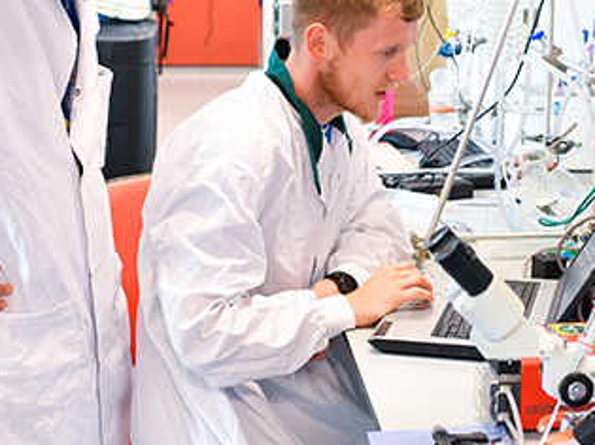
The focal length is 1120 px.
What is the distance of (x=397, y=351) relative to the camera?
172 centimetres

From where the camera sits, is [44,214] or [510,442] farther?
[44,214]

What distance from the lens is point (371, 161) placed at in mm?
1958

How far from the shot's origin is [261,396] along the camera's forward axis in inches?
63.1

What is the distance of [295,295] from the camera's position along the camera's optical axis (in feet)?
5.21

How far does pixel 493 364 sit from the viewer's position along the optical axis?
1.41 m

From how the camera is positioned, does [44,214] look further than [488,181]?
No

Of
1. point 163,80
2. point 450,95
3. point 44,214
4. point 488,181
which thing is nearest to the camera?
point 44,214

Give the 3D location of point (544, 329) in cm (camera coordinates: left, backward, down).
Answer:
(-28, -126, 12)

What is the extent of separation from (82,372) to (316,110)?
1.71 feet

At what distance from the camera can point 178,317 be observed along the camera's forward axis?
4.90 feet

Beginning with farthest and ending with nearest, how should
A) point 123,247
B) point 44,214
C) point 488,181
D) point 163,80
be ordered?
point 163,80
point 488,181
point 123,247
point 44,214

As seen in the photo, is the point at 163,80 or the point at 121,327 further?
the point at 163,80

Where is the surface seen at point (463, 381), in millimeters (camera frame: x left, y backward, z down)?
(-244, -1639, 234)

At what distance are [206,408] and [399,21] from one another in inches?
24.6

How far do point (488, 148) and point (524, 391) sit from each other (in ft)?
5.22

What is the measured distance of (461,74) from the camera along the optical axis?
2.93 metres

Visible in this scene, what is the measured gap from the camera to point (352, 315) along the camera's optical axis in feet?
5.22

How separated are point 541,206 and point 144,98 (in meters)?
2.16

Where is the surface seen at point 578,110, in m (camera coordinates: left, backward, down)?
(-0.71, -2.76, -0.28)

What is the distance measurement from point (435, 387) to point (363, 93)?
0.45 meters

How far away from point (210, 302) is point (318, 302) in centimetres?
17

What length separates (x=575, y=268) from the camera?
1780mm
